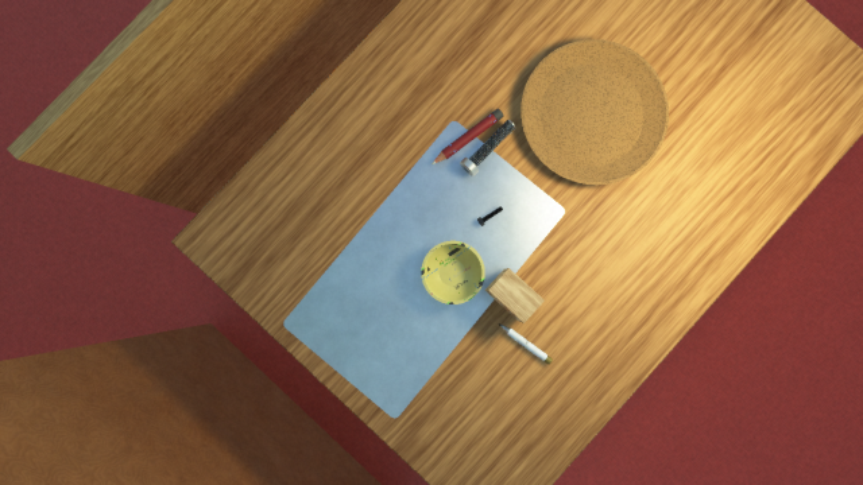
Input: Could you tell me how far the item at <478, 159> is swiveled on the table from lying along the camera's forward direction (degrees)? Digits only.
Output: 42
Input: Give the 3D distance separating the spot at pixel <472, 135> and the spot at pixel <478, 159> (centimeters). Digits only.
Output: 4.2
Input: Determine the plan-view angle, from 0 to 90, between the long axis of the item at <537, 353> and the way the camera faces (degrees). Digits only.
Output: 56
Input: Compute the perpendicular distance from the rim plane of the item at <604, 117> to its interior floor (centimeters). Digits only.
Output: 1.9
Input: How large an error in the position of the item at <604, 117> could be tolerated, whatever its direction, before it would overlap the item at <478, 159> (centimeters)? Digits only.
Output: 1.2
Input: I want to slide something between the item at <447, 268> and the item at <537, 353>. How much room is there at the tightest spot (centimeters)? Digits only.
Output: 6.2
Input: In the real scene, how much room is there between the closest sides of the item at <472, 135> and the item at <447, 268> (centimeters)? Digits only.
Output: 12.9
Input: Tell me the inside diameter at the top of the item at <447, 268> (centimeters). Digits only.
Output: 8.8
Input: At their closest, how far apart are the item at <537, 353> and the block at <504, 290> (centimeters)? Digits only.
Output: 1.6
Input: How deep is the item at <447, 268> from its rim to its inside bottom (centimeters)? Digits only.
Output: 3.3
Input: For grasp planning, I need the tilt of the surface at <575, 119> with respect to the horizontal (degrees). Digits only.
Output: 0
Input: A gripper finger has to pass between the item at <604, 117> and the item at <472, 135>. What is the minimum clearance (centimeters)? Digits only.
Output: 2.9
